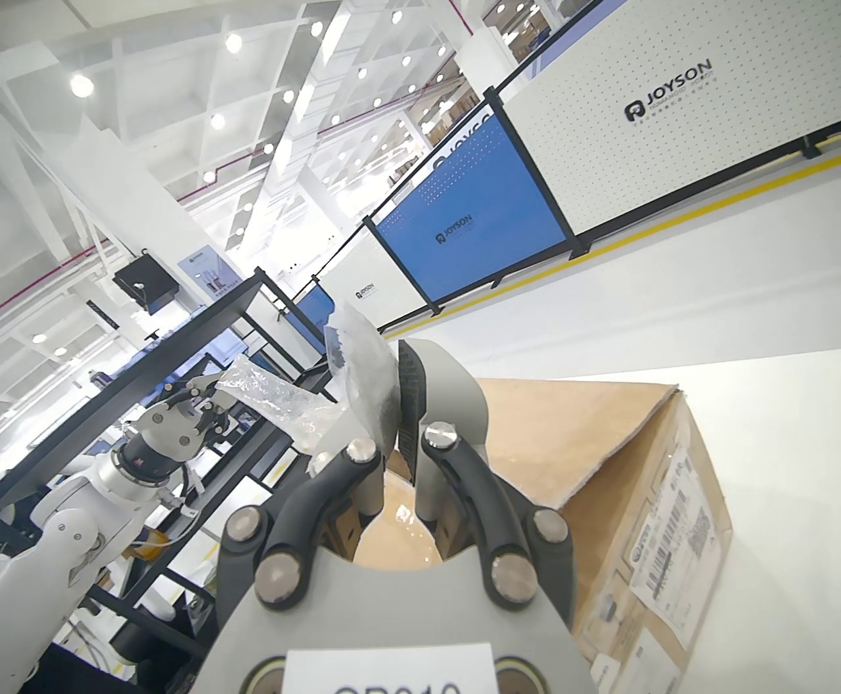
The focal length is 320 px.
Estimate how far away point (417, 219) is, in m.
2.611
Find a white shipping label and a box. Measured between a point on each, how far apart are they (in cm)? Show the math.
White shipping label: pixel (675, 555), depth: about 17.4 cm
Box: pixel (617, 456), depth: about 17.1 cm
Difference in the image plane: about 7.2 cm
Depth difference = 17.4 - 17.1 = 0.3 cm
Total distance = sqrt(difference in the image plane^2 + depth difference^2) = sqrt(7.2^2 + 0.3^2) = 7.2 cm
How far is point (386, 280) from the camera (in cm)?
319.3
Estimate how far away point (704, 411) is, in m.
0.314
